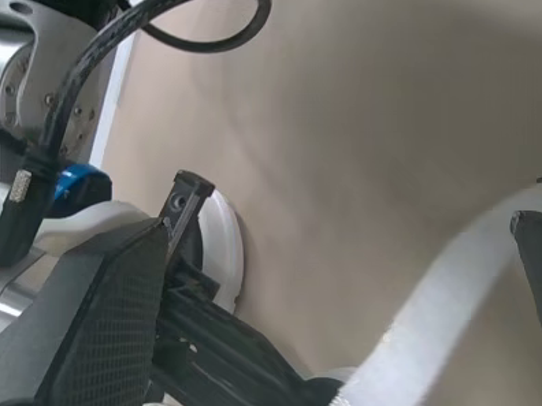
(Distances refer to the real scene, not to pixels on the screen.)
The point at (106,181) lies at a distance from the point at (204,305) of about 0.084 m.
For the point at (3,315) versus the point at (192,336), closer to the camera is the point at (3,315).
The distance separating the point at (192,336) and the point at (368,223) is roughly 0.084 m.
